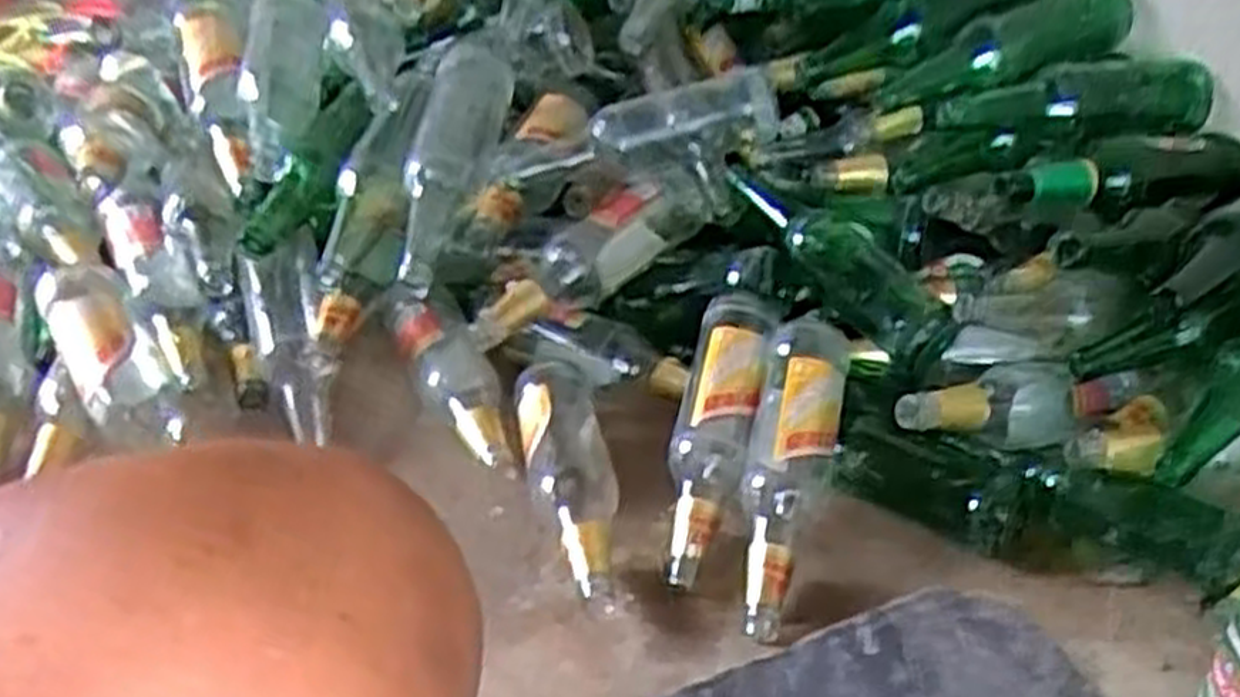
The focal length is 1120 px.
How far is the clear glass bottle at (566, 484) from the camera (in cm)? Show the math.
Edge pixels: (539, 362), (608, 606)
Physical size ≈ 21.3 cm
Size in the image = sqrt((608 - 539)^2 + (606 - 362)^2) = 254 px
Depth = focal length * physical size / size in the image = 1120 * 21.3 / 254 = 93.9 cm
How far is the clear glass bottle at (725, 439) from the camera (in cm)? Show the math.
Edge pixels: (744, 293), (674, 588)
Physical size ≈ 25.4 cm
Size in the image = sqrt((744 - 674)^2 + (588 - 293)^2) = 303 px
Depth = focal length * physical size / size in the image = 1120 * 25.4 / 303 = 93.9 cm
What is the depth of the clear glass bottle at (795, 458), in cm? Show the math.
Edge pixels: (819, 318), (753, 639)
Physical size ≈ 26.2 cm
Size in the image = sqrt((819 - 753)^2 + (639 - 318)^2) = 328 px
Depth = focal length * physical size / size in the image = 1120 * 26.2 / 328 = 89.5 cm
